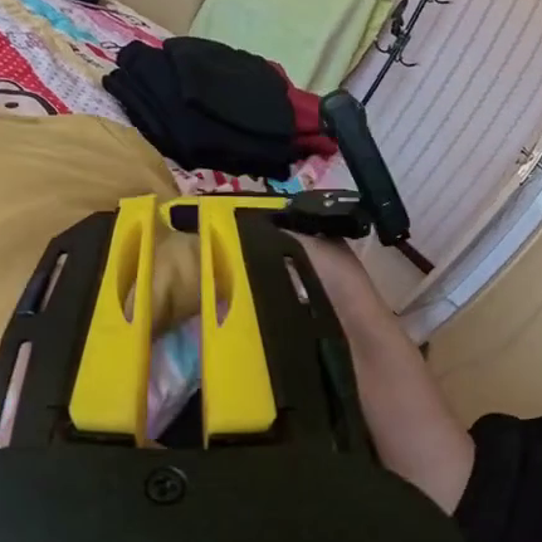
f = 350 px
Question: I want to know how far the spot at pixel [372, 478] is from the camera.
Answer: I'd say 58 millimeters.

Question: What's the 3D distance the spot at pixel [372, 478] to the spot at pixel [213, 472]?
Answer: About 28 millimeters.

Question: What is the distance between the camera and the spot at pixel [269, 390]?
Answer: 75 millimeters or so.

